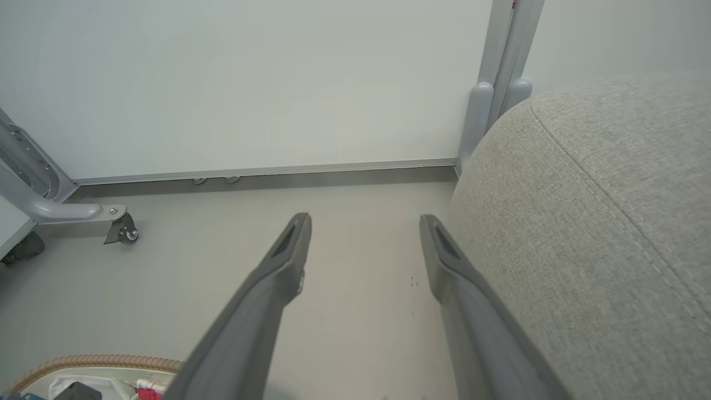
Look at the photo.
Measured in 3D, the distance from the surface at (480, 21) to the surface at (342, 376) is 548 mm.
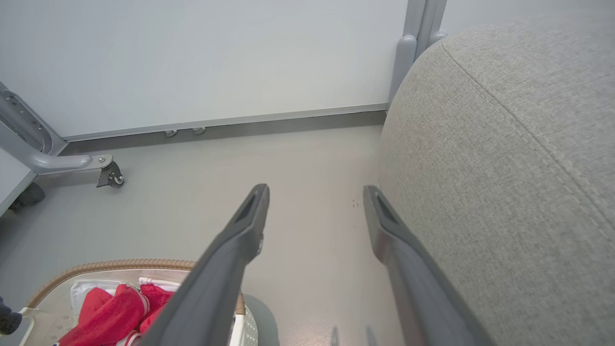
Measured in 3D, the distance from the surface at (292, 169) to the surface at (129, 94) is 430 mm.
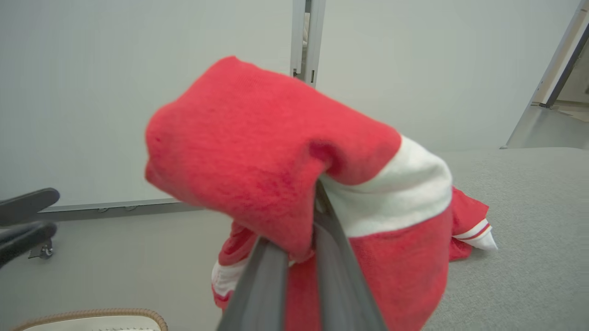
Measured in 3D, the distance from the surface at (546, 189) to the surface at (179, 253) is 897 mm.
